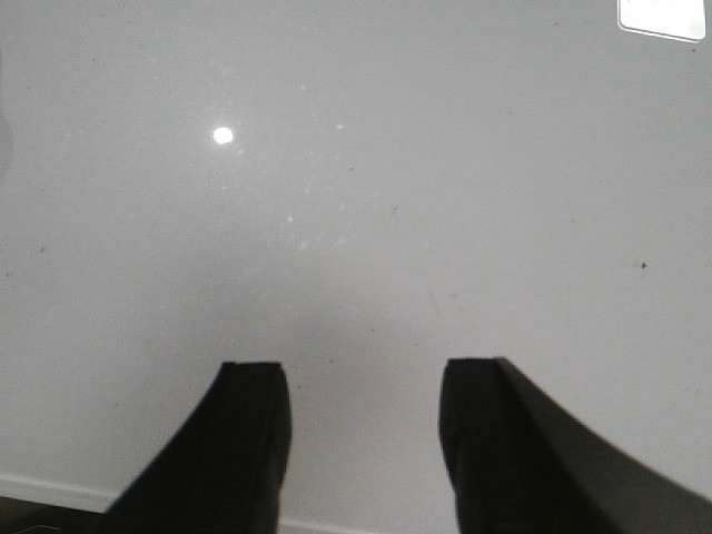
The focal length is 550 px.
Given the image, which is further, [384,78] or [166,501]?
[384,78]

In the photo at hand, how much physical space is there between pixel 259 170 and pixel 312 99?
0.201 feet

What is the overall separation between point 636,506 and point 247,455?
0.171 feet

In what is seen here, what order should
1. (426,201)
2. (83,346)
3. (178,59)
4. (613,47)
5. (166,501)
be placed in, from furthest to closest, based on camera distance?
1. (613,47)
2. (178,59)
3. (426,201)
4. (83,346)
5. (166,501)

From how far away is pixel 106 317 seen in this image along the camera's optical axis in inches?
11.72

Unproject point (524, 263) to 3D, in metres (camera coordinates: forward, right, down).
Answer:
(0.324, 0.101, 0.005)

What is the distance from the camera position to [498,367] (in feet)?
0.345

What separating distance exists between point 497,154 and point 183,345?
0.222 metres

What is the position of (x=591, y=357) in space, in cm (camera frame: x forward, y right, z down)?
(30.6, 13.3, 5.7)

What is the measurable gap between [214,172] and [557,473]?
29.1 centimetres

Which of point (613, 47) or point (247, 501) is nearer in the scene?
point (247, 501)

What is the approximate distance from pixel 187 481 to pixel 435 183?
283mm

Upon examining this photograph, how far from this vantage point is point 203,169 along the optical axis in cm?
33.2

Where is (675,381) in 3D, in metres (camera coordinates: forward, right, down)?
(0.305, 0.178, 0.070)

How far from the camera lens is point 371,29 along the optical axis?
1.238ft

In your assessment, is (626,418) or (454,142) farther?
(454,142)

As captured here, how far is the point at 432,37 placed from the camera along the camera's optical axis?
37.8 cm

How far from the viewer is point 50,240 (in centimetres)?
31.1

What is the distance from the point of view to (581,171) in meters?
0.348

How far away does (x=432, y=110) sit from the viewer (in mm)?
357

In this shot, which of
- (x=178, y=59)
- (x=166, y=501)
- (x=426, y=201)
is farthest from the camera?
(x=178, y=59)

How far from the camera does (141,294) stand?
0.303 meters

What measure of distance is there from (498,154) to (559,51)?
0.315ft
